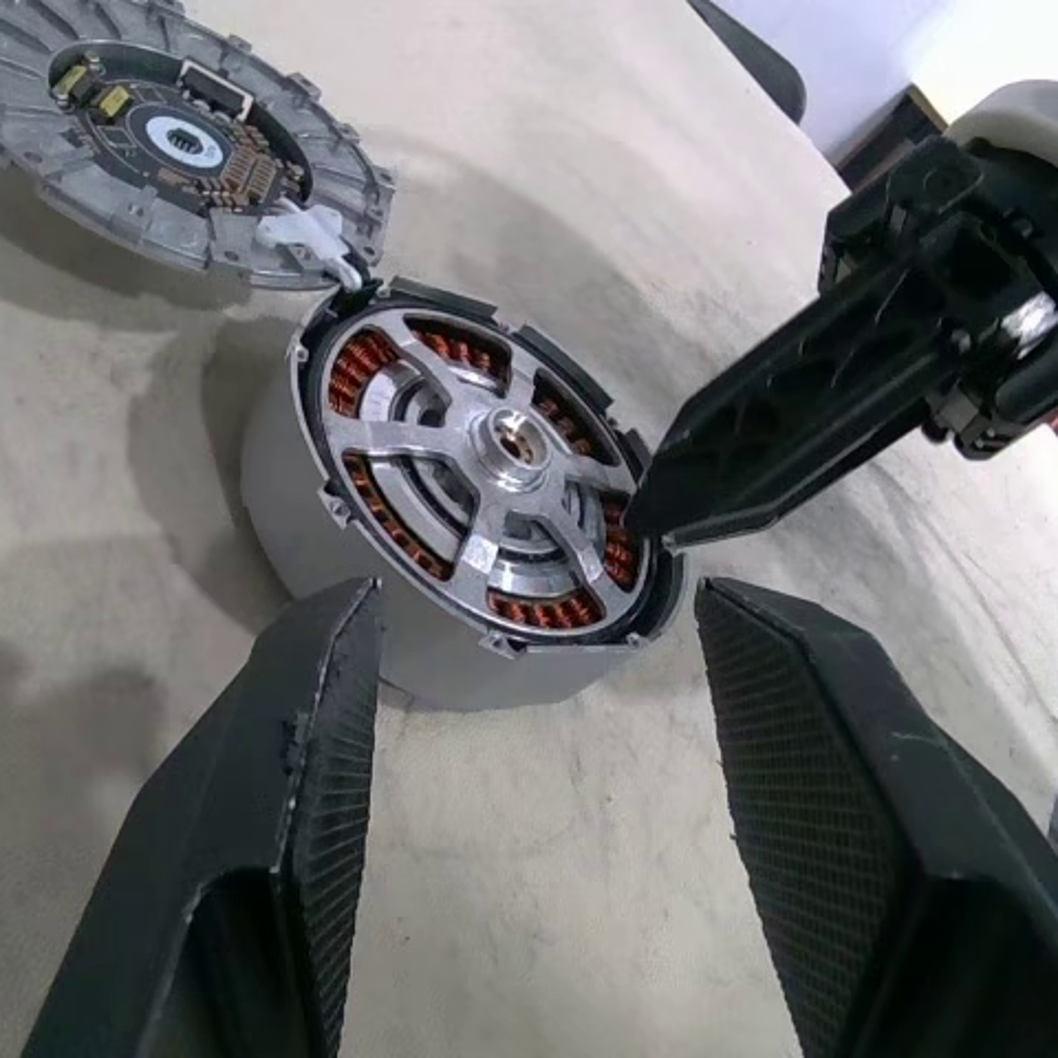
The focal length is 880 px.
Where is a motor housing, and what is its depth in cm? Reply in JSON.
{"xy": [296, 516], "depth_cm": 14.2}
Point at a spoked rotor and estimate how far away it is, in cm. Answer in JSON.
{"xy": [486, 481], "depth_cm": 16.0}
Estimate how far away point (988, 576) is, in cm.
35.0
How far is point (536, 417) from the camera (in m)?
0.18
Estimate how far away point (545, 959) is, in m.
0.14
